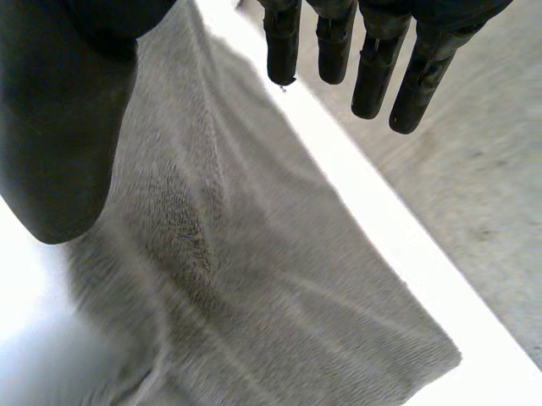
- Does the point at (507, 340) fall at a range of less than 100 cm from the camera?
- Yes
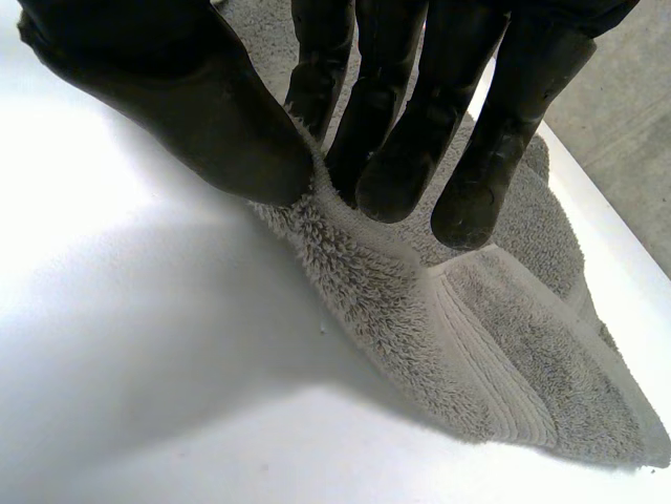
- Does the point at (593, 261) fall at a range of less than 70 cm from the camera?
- Yes
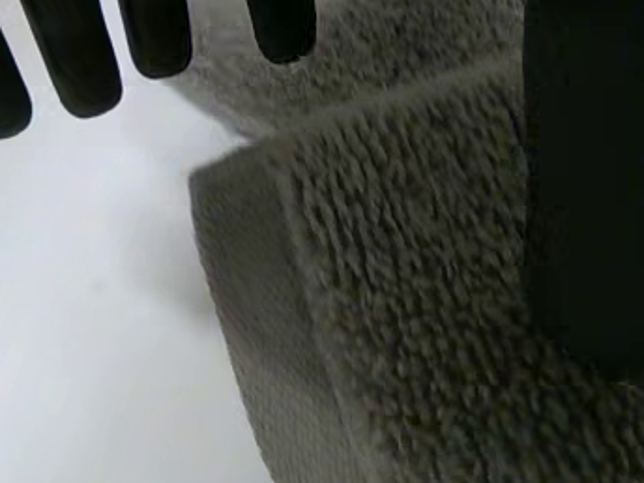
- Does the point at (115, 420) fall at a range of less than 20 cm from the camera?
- No
